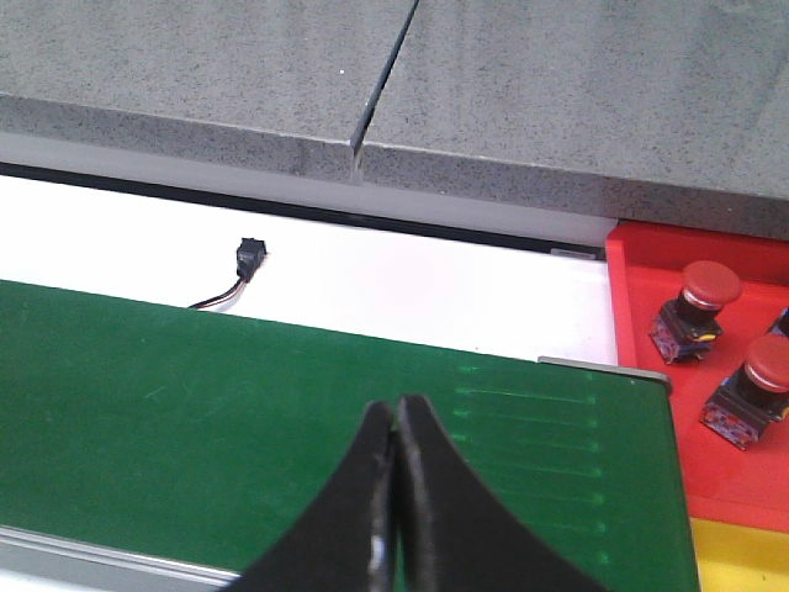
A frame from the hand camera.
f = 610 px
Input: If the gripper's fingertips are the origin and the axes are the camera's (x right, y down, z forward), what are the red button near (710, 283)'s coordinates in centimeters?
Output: 20.9, -3.1, 29.0
